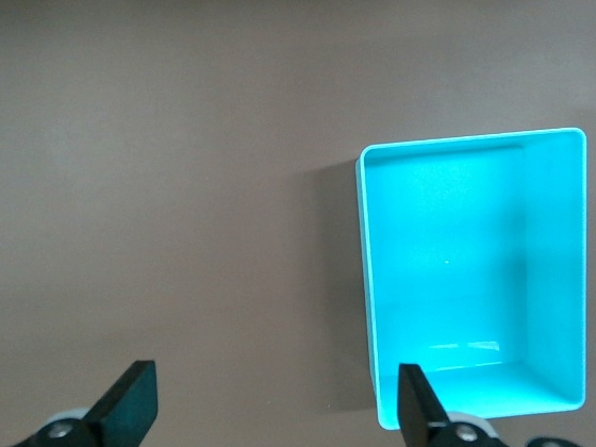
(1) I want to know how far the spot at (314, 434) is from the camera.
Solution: 567 mm
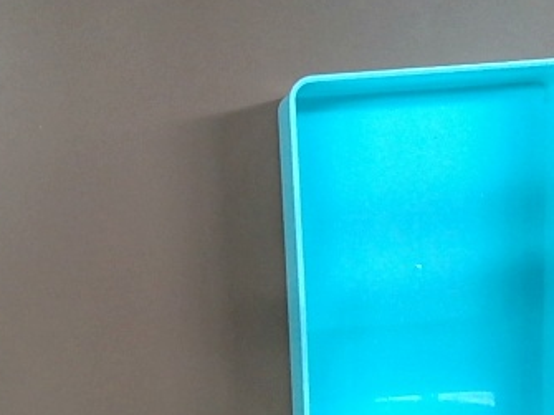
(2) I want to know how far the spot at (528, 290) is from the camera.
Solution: 572 mm
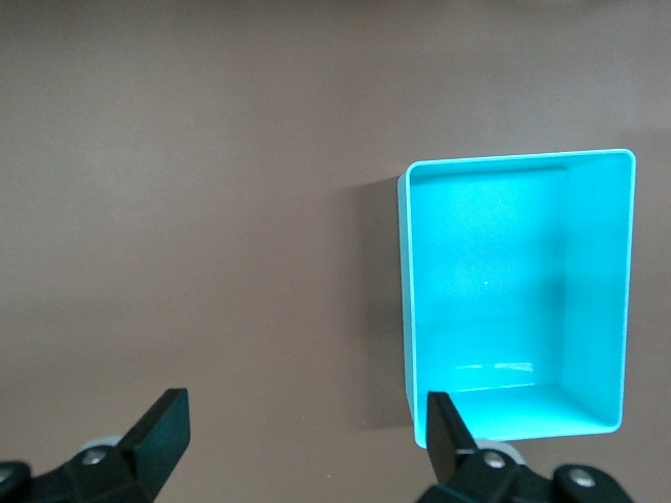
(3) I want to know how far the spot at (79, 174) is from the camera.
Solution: 496 mm
